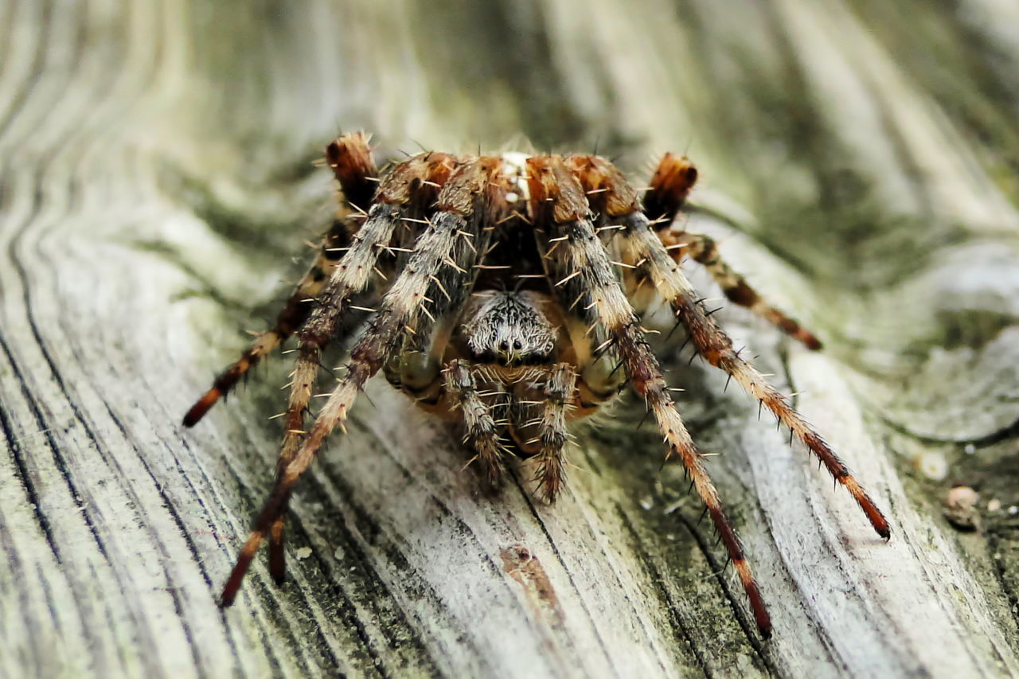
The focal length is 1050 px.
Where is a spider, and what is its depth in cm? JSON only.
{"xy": [509, 316], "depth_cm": 3.9}
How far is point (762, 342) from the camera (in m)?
0.047
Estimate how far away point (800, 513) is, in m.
0.039
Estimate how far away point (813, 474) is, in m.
0.040
